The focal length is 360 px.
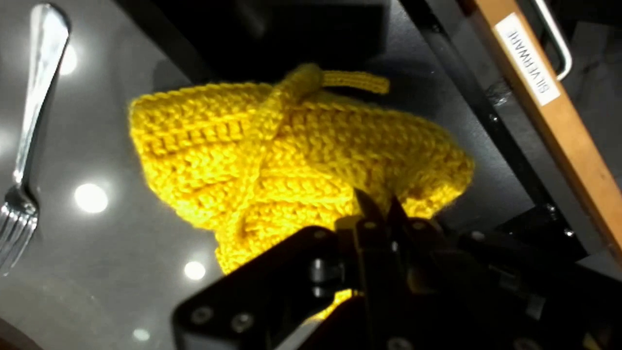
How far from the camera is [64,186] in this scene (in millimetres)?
265

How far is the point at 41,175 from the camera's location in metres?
0.261

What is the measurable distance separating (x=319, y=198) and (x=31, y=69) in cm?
20.0

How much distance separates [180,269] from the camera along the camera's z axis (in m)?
0.296

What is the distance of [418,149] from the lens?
168 mm

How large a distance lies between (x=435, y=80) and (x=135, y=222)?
0.251 m

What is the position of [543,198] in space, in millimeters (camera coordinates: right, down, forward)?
(202, 20, 311)

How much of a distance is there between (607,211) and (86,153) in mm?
395

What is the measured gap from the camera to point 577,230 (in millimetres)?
323

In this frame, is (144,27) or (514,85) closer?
(144,27)

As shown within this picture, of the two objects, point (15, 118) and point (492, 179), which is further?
point (492, 179)

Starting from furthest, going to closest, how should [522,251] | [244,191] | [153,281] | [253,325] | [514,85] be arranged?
[153,281], [514,85], [244,191], [522,251], [253,325]

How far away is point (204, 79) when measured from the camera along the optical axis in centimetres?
23.2

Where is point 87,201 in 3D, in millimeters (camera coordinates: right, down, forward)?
(-170, 20, 270)

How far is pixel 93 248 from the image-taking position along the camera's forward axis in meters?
0.293

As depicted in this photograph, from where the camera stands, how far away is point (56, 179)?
262 millimetres

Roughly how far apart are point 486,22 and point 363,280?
0.209 meters

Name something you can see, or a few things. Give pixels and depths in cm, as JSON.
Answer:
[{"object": "white SILVERWARE label", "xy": [527, 58], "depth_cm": 23.5}]
